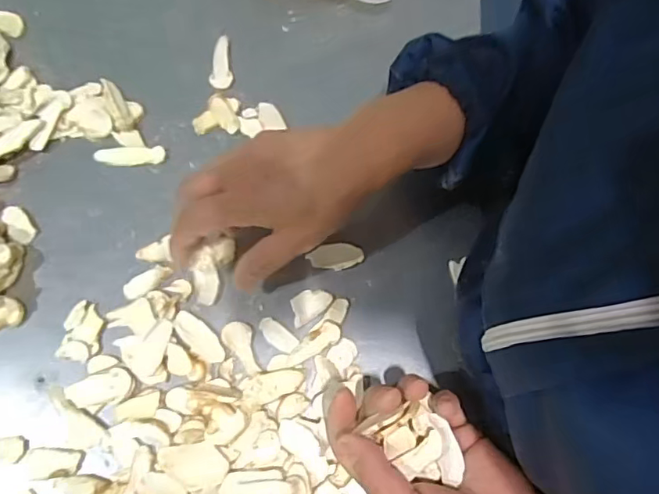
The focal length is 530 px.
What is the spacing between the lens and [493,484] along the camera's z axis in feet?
1.044

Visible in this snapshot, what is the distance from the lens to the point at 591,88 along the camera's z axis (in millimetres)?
238

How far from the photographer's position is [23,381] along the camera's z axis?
1.285ft

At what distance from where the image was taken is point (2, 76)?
47.5 cm

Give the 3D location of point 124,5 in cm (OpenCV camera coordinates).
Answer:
(-19.6, -23.2, 51.6)

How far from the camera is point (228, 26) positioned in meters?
0.496

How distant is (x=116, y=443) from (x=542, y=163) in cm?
33.3

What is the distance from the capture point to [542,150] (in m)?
0.262

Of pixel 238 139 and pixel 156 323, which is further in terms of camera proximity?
pixel 238 139

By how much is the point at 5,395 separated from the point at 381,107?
335 mm

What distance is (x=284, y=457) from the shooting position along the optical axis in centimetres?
37.2

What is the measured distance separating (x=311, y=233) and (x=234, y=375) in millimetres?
124

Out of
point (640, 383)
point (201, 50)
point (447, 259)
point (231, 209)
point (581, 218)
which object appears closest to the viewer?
point (640, 383)

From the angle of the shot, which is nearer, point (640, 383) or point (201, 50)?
point (640, 383)

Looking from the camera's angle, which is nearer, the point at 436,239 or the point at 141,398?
the point at 141,398

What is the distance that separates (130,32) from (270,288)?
285mm

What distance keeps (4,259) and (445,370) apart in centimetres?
34.1

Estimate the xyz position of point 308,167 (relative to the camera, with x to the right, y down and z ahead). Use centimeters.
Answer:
(-1.3, -5.1, 34.3)

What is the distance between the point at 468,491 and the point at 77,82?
0.460 m

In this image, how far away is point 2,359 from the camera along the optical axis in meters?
0.397

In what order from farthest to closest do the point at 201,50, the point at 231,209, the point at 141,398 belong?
the point at 201,50 → the point at 141,398 → the point at 231,209

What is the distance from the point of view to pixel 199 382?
0.388m

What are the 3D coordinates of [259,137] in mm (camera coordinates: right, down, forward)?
(-49, -77, 376)
